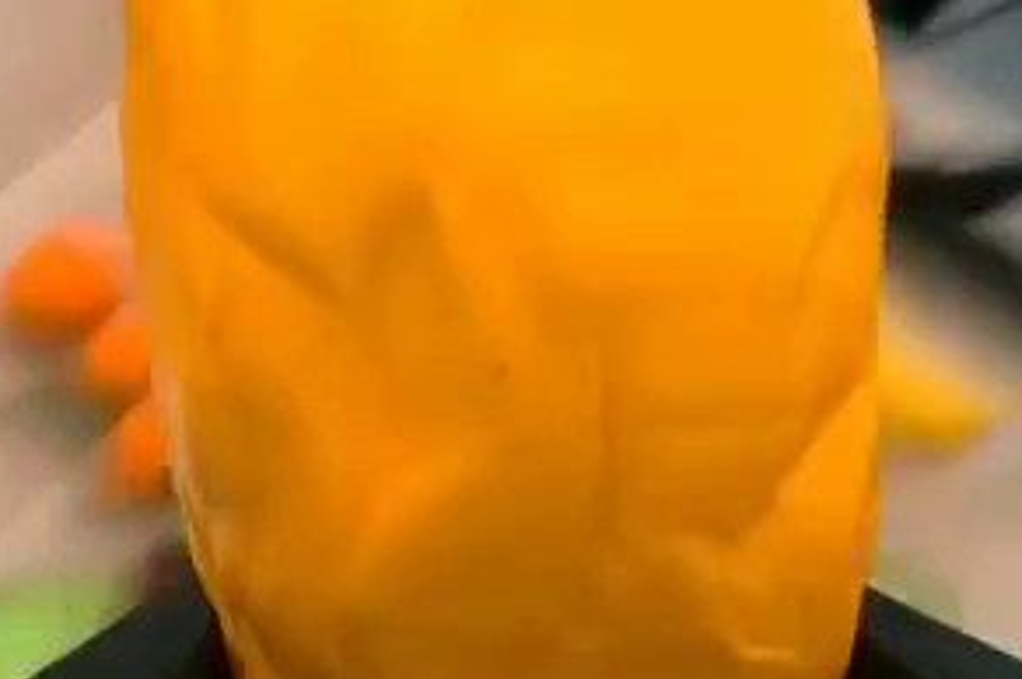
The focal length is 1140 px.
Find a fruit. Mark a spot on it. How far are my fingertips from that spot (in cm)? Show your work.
Where the fingertips would meet: at (516, 603), depth ~ 11.0 cm
Fruit: at (509, 113), depth ~ 6.5 cm
Forward = object depth - fingertip depth = 6.5 - 11.0 = -4.5 cm
Right of the fingertips ~ -0.4 cm
Down from the fingertips ~ -3.6 cm
Total distance = sqrt(forward**2 + right**2 + down**2) = sqrt((-4.5)**2 + (-0.4)**2 + (-3.6)**2) = 5.8 cm
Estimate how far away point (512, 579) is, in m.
0.073
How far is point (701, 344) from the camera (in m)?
0.069
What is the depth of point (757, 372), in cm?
7.1
